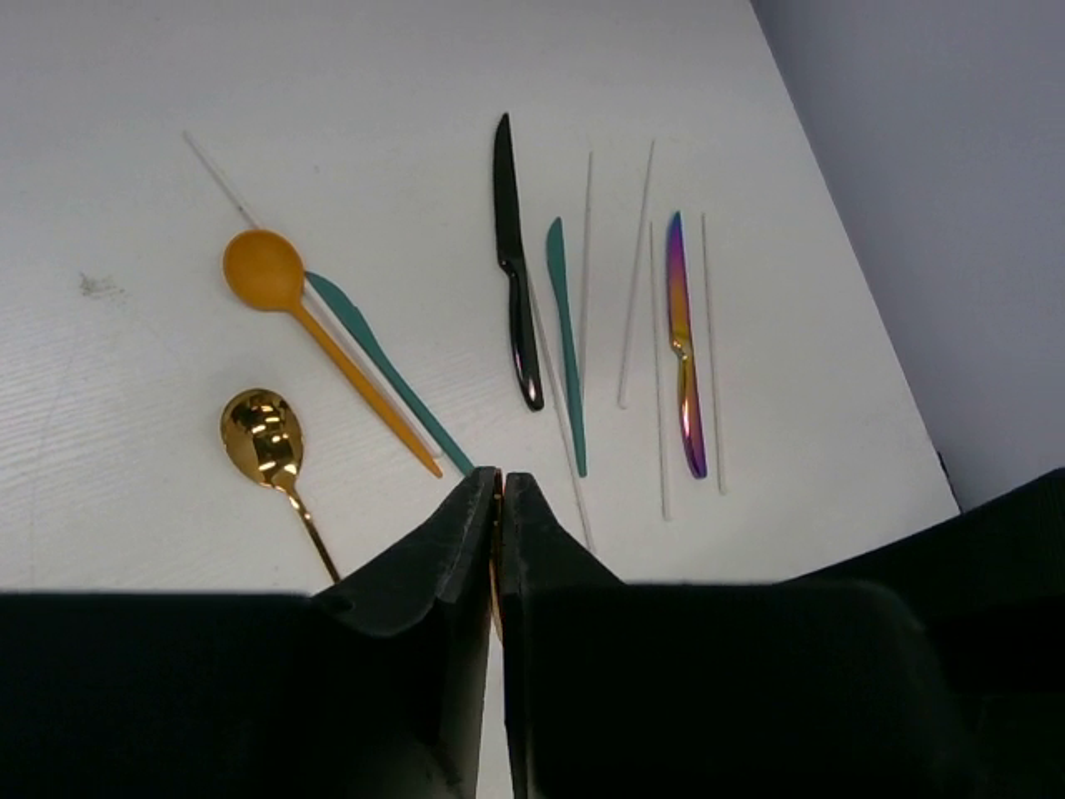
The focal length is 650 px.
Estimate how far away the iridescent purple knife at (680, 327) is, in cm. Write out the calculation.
Real size ~ 20.1 cm
Edges: (670, 224), (696, 476)
Apparent size = sqrt((696 - 670)**2 + (476 - 224)**2) = 253 px
Depth = focal length * real size / apparent size = 650 * 20.1 / 253 = 51.6 cm
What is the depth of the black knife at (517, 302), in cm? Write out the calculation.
Real size ~ 19.9 cm
Edges: (496, 129), (530, 407)
Apparent size = sqrt((530 - 496)**2 + (407 - 129)**2) = 280 px
Depth = focal length * real size / apparent size = 650 * 19.9 / 280 = 46.2 cm
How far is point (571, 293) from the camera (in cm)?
46.5
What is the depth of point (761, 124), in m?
0.599
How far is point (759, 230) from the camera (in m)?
0.571
